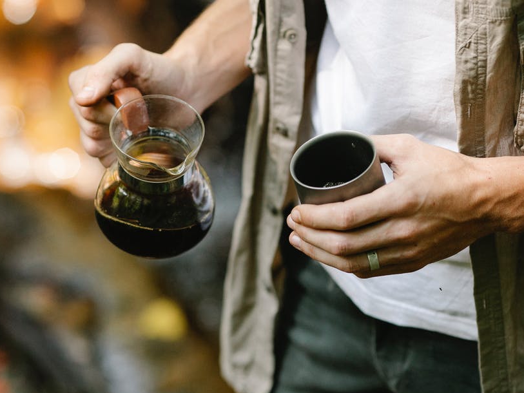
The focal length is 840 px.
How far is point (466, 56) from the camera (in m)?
0.711
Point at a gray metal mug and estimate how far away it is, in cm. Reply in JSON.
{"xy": [336, 168], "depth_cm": 73.4}
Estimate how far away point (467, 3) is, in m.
0.703
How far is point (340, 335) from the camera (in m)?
0.972
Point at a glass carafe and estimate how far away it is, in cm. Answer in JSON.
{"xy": [154, 178], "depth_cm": 75.8}
